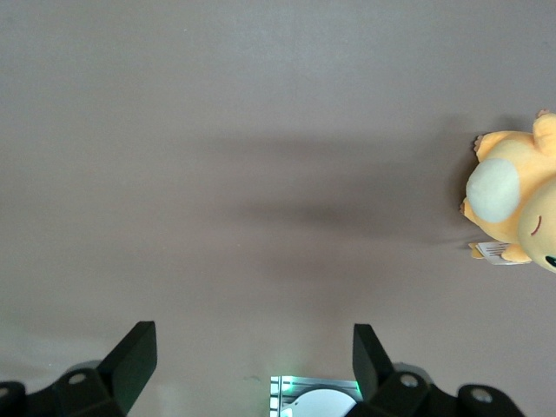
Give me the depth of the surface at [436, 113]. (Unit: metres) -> 0.480
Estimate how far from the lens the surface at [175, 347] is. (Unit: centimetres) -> 67.2
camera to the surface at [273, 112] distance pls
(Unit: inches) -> 19.2
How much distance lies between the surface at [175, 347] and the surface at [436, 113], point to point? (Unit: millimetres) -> 614
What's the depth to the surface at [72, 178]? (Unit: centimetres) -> 54.6
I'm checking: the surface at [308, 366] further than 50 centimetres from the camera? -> Yes.
